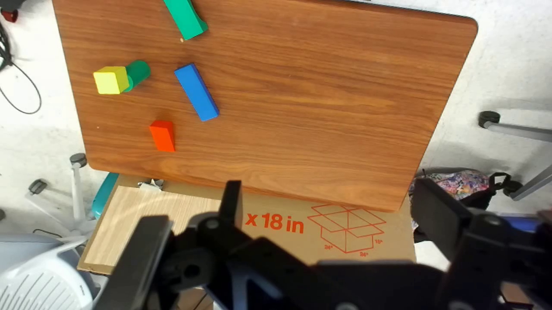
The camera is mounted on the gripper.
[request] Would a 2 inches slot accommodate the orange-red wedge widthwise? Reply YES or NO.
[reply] YES.
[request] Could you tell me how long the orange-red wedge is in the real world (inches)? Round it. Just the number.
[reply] 2
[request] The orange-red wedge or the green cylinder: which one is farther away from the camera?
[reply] orange-red wedge
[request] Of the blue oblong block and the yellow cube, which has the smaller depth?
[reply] yellow cube
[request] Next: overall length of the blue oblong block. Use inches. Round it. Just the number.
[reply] 4
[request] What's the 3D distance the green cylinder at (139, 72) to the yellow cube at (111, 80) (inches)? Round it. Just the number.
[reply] 2
